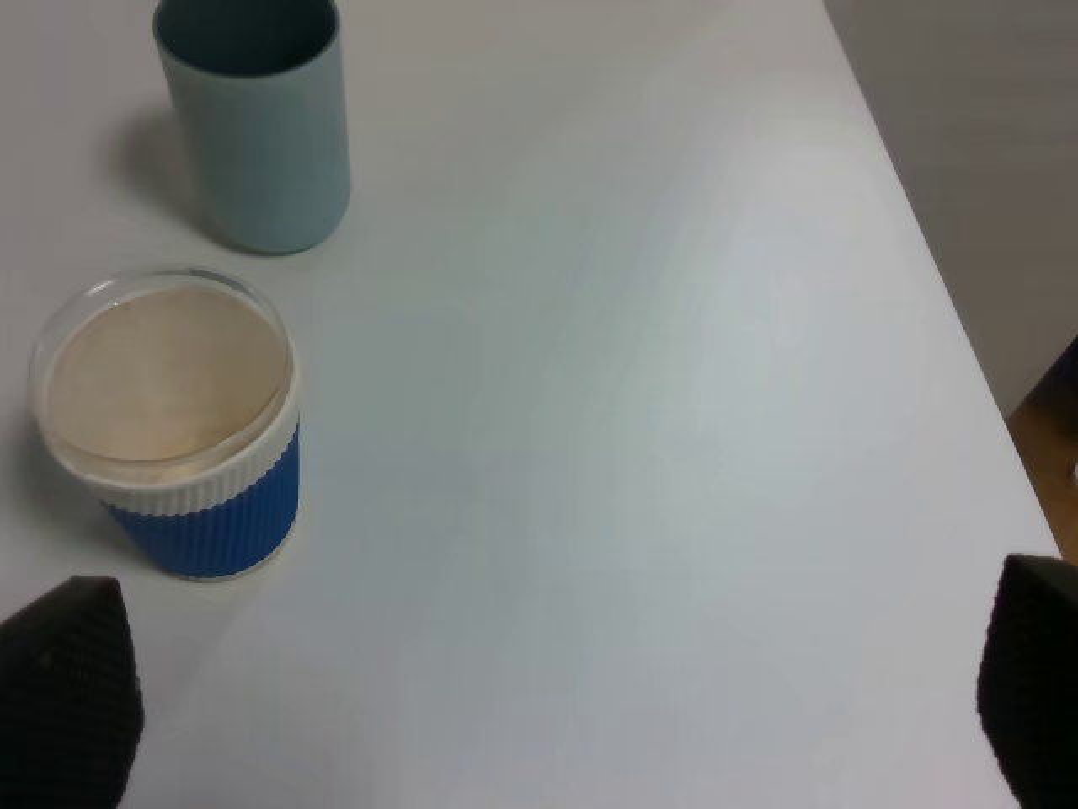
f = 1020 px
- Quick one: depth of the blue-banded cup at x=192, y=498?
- around 29.2 cm
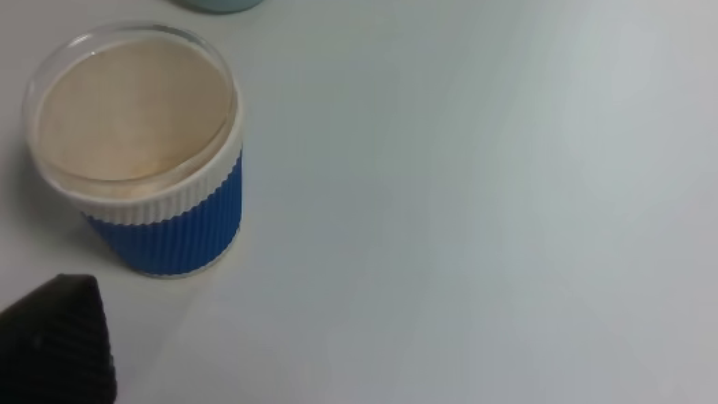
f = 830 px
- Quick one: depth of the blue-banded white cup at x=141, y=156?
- around 33.5 cm
